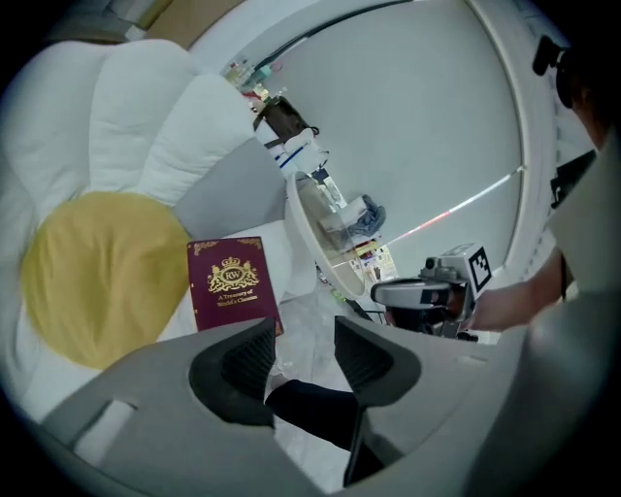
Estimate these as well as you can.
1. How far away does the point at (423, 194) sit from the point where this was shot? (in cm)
Around 100.2 cm.
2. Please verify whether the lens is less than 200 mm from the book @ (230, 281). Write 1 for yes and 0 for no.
0
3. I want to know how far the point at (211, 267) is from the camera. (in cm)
25.1 cm.
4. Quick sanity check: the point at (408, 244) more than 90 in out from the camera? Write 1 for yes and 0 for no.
0
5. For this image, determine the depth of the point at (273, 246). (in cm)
Somewhere near 40.7 cm.
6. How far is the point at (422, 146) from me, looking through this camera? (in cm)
I'd say 79.3 cm.
